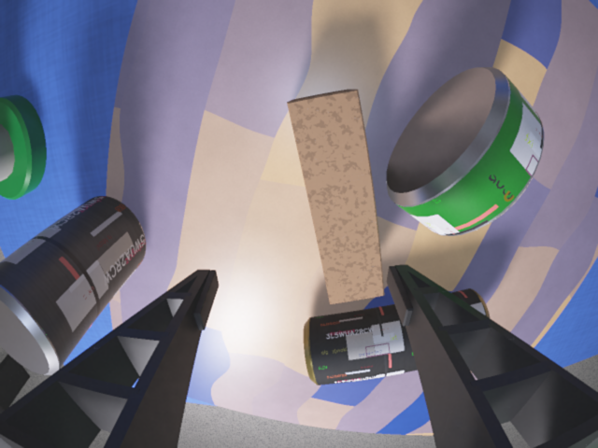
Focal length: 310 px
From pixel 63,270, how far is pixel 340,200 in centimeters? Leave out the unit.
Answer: 15.1
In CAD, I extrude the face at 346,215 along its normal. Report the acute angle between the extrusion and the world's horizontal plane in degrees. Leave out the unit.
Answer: 90
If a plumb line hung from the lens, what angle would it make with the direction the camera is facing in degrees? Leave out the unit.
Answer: 25
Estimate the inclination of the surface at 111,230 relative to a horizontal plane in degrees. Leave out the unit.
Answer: 90
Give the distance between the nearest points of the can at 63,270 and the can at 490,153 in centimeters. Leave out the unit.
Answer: 16.6
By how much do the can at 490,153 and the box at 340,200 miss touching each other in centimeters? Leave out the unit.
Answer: 0.8
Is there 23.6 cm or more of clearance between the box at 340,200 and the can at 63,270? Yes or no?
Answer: no
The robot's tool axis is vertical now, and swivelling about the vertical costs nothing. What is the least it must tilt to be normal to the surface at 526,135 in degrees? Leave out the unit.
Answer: 26
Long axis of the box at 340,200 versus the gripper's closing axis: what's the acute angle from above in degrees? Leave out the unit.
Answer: 79
